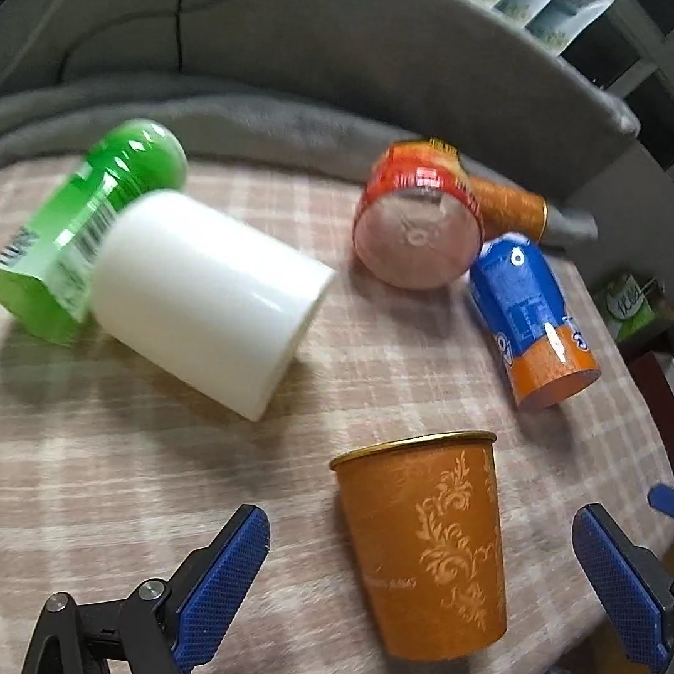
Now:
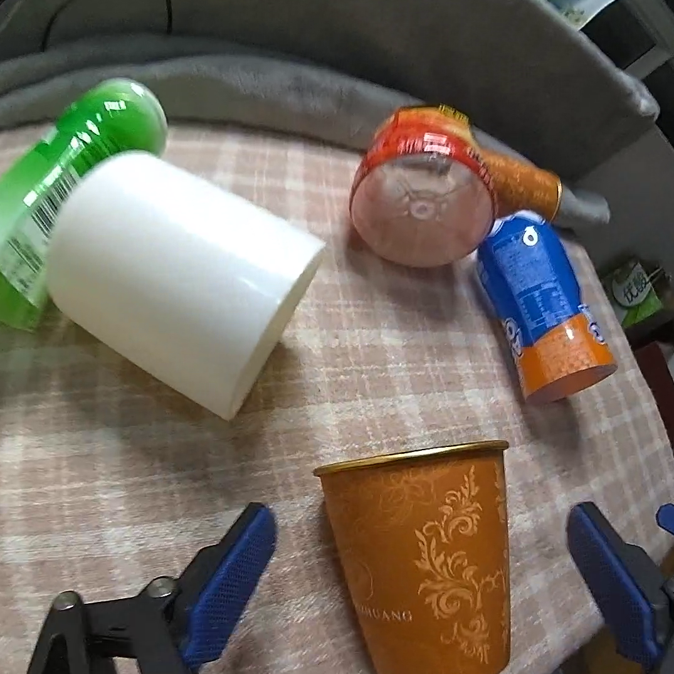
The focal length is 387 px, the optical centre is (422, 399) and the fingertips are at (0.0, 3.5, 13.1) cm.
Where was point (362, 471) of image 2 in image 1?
[368, 457]
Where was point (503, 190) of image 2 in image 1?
[492, 215]
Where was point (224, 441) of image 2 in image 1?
[248, 443]
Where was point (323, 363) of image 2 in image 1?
[334, 376]
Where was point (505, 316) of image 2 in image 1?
[496, 330]
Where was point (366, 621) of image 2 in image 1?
[376, 593]
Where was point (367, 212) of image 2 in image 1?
[368, 241]
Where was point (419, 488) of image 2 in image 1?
[418, 469]
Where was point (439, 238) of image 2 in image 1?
[433, 263]
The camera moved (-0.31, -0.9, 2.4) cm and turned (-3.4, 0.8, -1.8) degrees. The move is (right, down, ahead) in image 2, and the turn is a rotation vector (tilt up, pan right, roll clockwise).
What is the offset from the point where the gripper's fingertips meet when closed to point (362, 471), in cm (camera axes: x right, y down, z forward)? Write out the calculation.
Same point in image 1: (368, 457)
Lens distortion: small
With the camera's turn undone = (368, 457) rotated by (3.4, -0.8, 1.8) degrees = (361, 432)
Parallax in y = 432 - 471 = -39 px
Pixels from centre = 432 - 399 = 33 px
Depth = (focal length * move down - pixels from centre * move ahead) / parallax = (387 * (-0.9) - 33 * 2.4) / (-39) = (-348.3 - 79.2) / (-39) = -427.5 / (-39) = 11.0 cm
Right of the camera = (x - centre x) * depth / focal length = (362 - 422) * 11.0 / 387 = -1.7 cm
Down from the camera = (y - centre y) * depth / focal length = (471 - 399) * 11.0 / 387 = 2.0 cm
Offset = (right, down, depth) - fingertips = (-1.7, 2.0, 11.0) - (0.0, 3.5, 13.1) = (-1.7, -1.5, -2.1) cm
Would the fingertips close on that exact spot? no
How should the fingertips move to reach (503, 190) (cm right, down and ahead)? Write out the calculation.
Same point in image 1: (492, 215)
Lens distortion: too large to triangulate
Estimated depth ~ 27.3 cm
Right of the camera ~ 6.5 cm
Down from the camera ~ -16.7 cm
Offset = (right, down, depth) - fingertips = (6.5, -16.7, 27.3) - (0.0, 3.5, 13.1) = (6.5, -20.2, 14.2) cm
Would the fingertips close on that exact spot? no
